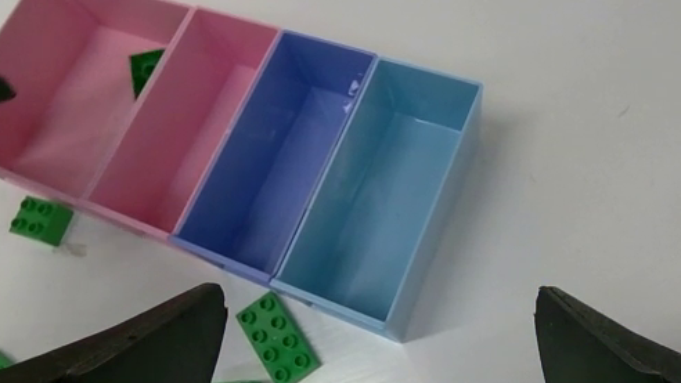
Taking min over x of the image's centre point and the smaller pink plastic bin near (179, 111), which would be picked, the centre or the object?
The object
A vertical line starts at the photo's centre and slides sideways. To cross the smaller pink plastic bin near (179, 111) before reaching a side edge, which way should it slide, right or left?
Left
